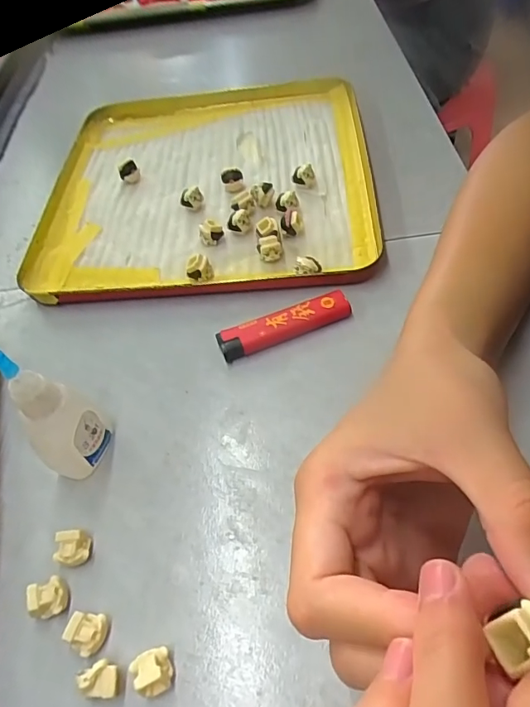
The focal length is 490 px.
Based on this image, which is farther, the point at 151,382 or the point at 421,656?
the point at 151,382

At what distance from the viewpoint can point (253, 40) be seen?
1.910ft

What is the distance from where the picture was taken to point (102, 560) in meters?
0.221

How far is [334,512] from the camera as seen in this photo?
0.145 metres

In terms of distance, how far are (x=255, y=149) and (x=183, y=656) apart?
34.7cm

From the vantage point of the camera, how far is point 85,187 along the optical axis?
38.5 cm

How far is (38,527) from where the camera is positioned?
0.233 metres

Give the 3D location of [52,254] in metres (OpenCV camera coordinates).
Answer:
(-0.149, -0.070, 0.342)

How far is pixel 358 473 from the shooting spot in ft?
0.499

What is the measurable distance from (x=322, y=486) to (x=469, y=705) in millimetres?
70

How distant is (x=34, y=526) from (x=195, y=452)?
0.274ft

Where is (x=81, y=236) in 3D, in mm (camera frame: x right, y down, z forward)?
(-132, -84, 350)

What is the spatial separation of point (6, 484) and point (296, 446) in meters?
0.148

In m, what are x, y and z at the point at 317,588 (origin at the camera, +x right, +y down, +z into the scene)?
(0.014, 0.062, 0.129)

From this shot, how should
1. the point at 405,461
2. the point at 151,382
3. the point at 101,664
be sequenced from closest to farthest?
the point at 405,461, the point at 101,664, the point at 151,382

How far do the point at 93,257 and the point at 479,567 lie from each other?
299 mm

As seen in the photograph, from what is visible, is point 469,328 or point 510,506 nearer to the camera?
point 510,506

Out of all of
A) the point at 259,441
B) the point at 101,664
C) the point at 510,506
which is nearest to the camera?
the point at 510,506

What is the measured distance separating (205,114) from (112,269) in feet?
0.660

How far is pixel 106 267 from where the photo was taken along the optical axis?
1.075ft

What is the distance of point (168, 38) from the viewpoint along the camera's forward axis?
0.605 metres

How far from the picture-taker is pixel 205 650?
0.196 m

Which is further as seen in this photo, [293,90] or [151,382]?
[293,90]
